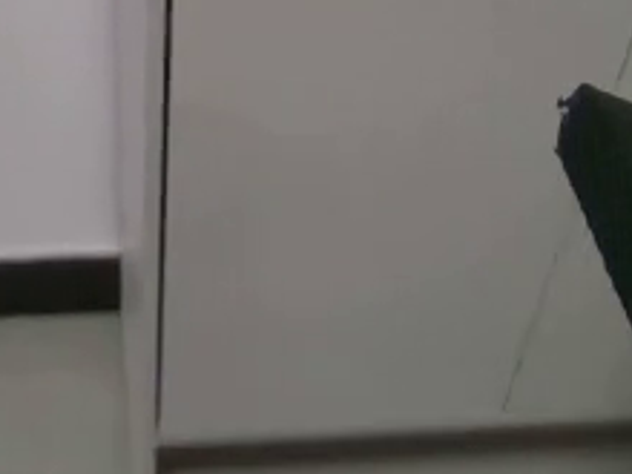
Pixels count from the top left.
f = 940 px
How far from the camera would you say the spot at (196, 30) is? Roughly 428 millimeters.
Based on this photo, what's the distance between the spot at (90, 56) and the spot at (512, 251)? About 342 millimeters, straight-line.
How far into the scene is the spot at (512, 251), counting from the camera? The camera is 583 millimeters from the spot at (512, 251).
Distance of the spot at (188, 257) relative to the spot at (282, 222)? Somewhere around 56 millimeters.
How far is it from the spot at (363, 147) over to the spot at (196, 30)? Approximately 118 millimeters.
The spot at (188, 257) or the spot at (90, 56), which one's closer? I'd say the spot at (188, 257).
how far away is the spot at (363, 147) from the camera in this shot 502 millimeters, roughly.
